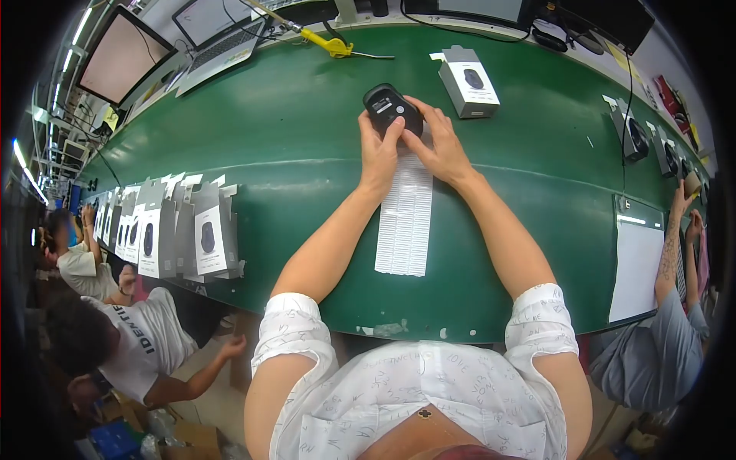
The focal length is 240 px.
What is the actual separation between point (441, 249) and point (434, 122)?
19.6 centimetres

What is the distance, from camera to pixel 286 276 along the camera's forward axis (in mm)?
332

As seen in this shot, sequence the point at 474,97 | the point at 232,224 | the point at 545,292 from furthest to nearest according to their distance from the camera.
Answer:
the point at 232,224, the point at 474,97, the point at 545,292

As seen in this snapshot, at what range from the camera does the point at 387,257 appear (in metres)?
0.38

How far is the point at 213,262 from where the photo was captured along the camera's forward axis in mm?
330

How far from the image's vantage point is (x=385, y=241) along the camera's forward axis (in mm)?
378

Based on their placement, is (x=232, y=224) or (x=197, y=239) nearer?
(x=197, y=239)

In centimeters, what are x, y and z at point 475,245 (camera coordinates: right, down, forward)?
(17.7, 2.3, 35.5)

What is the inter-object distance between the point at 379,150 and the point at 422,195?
4.35 inches

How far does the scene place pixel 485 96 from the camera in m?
0.33

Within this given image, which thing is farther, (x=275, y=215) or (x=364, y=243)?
(x=275, y=215)

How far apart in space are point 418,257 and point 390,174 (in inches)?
5.48

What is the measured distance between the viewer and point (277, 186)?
16.58 inches

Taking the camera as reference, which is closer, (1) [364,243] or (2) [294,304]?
(2) [294,304]

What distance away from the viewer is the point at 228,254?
0.34m

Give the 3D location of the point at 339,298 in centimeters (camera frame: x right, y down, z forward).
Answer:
(-4.4, 11.2, 38.0)

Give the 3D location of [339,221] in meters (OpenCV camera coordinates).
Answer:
(-0.037, -0.015, 0.331)

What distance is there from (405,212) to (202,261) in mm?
357

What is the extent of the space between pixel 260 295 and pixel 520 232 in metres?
0.46

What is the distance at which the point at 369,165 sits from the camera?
0.32 meters

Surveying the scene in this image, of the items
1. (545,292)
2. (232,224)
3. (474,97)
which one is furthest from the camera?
(232,224)

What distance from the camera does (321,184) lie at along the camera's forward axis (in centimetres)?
40.1

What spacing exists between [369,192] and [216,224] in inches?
10.17
